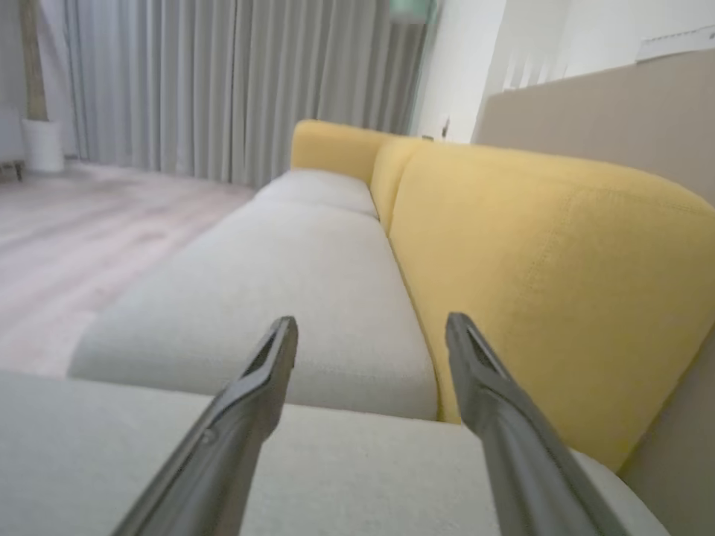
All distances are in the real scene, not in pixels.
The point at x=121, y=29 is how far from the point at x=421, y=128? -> 102.9 inches
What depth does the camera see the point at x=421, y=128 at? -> 113.8 inches
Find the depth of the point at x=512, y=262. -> 19.1 inches
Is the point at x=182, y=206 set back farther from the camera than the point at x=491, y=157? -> yes
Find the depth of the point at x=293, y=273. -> 30.1 inches
